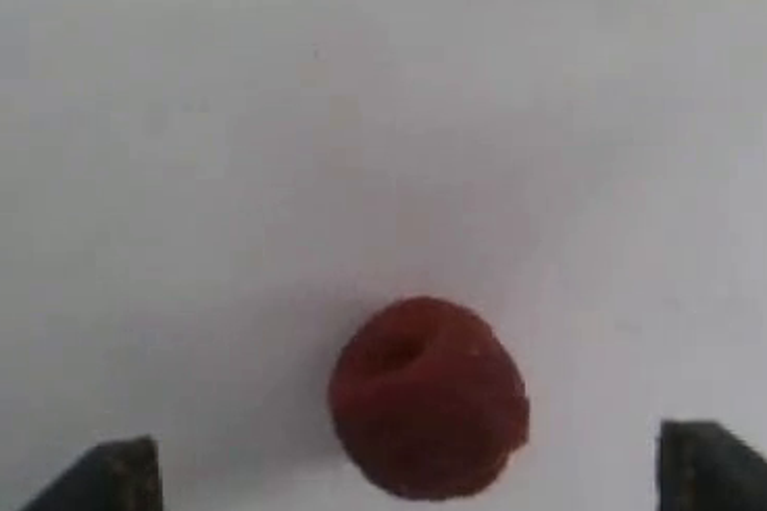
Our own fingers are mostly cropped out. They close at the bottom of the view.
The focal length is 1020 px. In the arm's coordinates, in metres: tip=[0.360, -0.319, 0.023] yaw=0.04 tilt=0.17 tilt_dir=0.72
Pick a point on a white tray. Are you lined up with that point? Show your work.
White tray: at (111, 103)
Going straight down, the gripper lands at: (390, 454)
Gap right in the image ≈ -0.035 m
Gap up in the image ≈ 0.042 m
Image right, in the arm's axes = (cos(yaw), sin(yaw)) = (cos(0.04), sin(0.04)) = (0.999, 0.040)
Image up, in the arm's axes = (-sin(yaw), cos(yaw)) = (-0.040, 0.999)
Move = gap right × image right + gap up × image up = -0.035 × (0.999, 0.040) + 0.042 × (-0.040, 0.999) = (-0.037, 0.041) m
Goal = tip + move = (0.360, -0.319) + (-0.037, 0.041) = (0.323, -0.278) m
Distance to move = √((-0.037)² + 0.041²) = 0.055 m
Lined up (within 0.02 m)? 0.055 ≥ 0.02, so no
